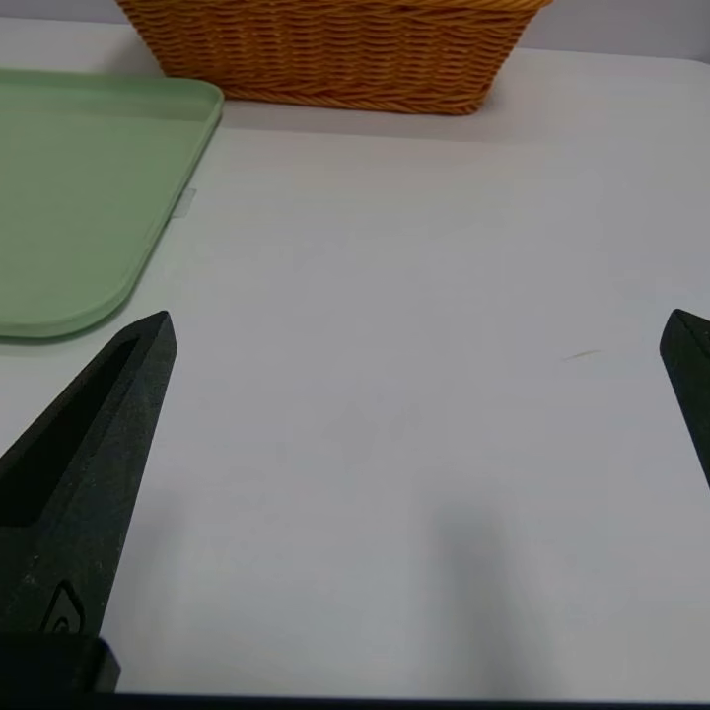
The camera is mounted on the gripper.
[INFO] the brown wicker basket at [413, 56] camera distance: 40.9 centimetres
